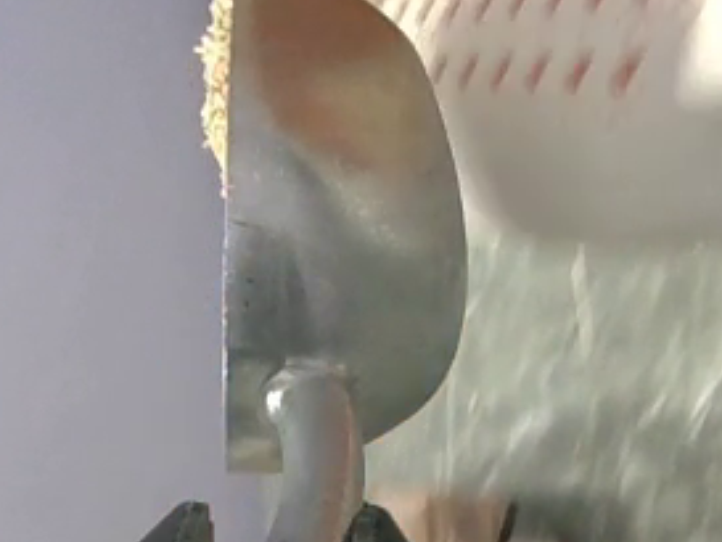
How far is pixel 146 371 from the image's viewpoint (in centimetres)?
88.5

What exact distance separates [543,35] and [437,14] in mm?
54

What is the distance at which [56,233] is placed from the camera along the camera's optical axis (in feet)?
2.90

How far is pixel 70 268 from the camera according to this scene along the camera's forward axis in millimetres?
881

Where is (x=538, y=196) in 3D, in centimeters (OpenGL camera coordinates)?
(3.7, 1.5, -22.5)

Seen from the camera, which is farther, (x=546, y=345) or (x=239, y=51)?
(x=546, y=345)

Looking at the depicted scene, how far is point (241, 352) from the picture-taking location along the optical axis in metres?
0.15

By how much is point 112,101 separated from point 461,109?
717 mm

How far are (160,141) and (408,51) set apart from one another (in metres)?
0.77

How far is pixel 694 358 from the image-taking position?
13.63 inches

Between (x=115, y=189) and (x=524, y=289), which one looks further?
(x=115, y=189)

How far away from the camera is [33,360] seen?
855 millimetres

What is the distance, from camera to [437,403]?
0.54m

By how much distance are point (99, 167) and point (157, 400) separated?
0.681 ft

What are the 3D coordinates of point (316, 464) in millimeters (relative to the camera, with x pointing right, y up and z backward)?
(-6, -26, -137)

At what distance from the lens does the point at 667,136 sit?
0.598 feet

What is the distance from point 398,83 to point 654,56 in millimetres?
45

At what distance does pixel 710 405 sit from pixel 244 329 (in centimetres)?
23.0

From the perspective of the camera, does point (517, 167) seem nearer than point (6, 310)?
Yes

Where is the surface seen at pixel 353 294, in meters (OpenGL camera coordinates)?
(-0.001, -0.004, -0.157)

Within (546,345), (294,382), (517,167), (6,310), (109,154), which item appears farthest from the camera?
(109,154)

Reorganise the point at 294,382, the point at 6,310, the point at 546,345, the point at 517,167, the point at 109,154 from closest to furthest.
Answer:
the point at 294,382, the point at 517,167, the point at 546,345, the point at 6,310, the point at 109,154

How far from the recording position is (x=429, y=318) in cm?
16.5
